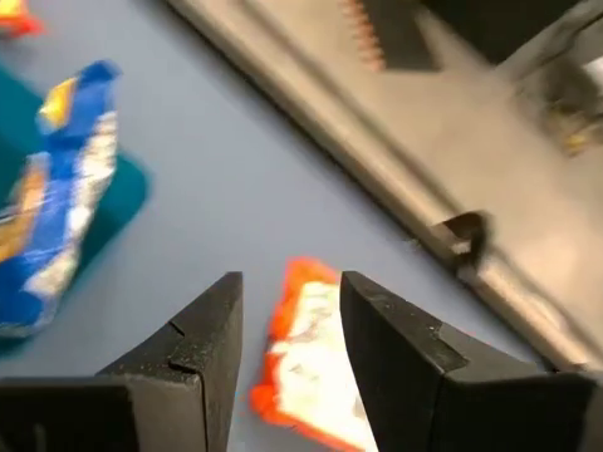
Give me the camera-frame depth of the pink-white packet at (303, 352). 0.285 meters.
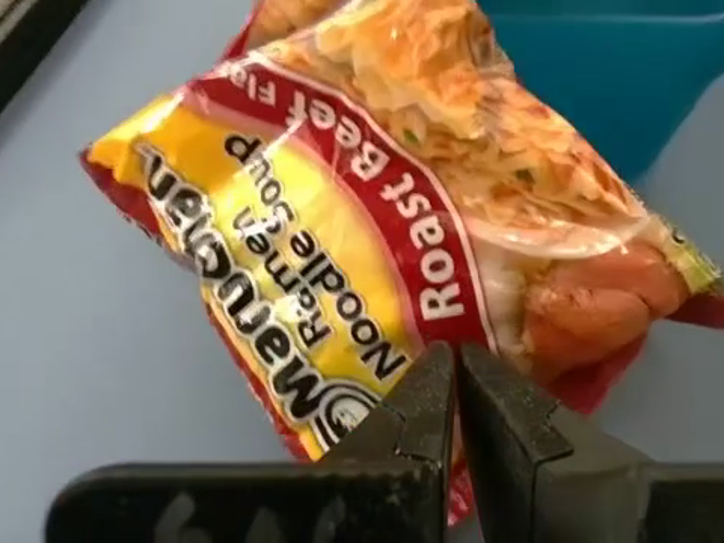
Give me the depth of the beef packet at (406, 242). 0.108 meters.
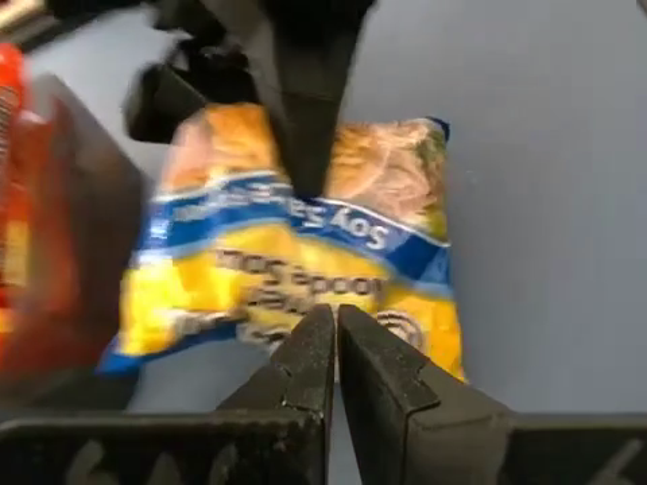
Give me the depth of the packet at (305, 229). 0.130 meters.
